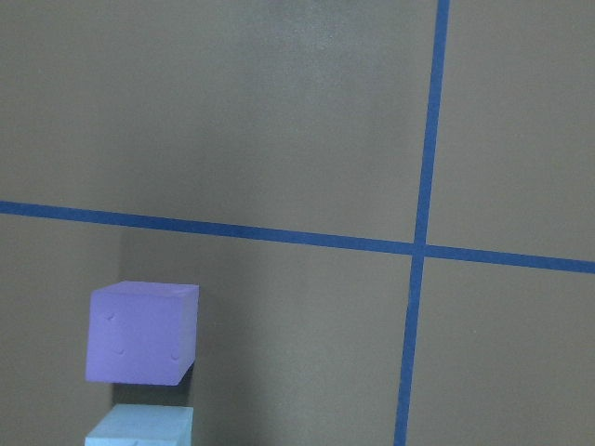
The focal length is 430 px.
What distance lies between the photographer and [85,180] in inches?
13.48

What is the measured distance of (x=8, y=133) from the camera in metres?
0.340

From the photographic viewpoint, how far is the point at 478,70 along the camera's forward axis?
357 millimetres

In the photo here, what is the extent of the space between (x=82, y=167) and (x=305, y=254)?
192 mm

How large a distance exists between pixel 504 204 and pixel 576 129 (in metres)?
0.090

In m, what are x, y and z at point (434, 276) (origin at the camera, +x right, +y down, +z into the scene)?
(0.113, 0.045, 0.354)

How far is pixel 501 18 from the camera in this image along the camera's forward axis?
0.358m

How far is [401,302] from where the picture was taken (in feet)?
1.155

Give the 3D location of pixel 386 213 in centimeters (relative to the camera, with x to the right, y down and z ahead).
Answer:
(7.3, -0.7, 35.2)

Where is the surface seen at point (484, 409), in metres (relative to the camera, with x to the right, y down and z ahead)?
(0.155, 0.156, 0.354)

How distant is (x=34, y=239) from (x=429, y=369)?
1.101 ft

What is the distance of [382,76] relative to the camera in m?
0.353

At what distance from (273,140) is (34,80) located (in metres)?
0.196

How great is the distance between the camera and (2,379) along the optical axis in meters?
0.338

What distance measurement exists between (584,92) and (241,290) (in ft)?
1.088

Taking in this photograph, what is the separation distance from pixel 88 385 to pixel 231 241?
162 mm

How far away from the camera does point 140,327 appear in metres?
0.286

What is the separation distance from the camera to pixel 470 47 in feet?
1.170
